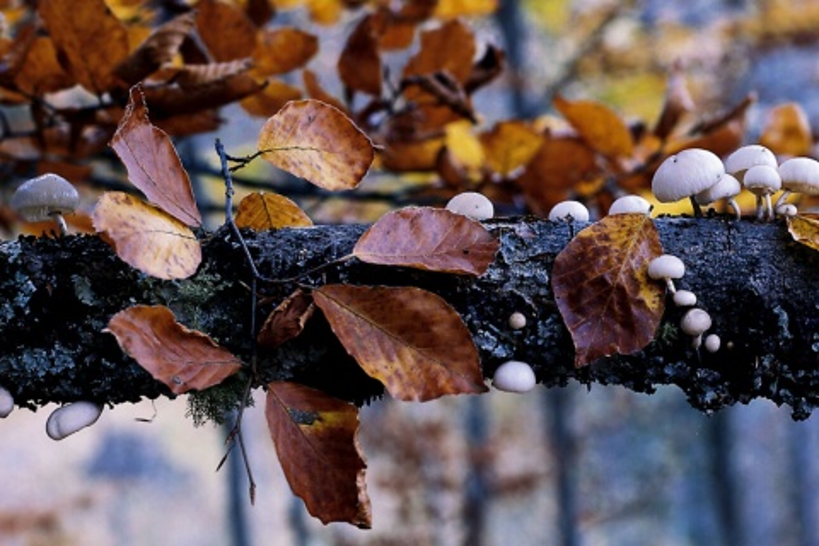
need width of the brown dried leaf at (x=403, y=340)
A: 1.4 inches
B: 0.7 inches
A
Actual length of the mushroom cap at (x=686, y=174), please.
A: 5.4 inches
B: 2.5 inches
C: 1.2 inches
C
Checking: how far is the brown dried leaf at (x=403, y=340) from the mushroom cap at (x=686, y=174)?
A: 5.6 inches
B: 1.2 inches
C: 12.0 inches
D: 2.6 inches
A
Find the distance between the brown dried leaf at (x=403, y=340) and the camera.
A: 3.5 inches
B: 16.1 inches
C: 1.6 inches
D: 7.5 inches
B
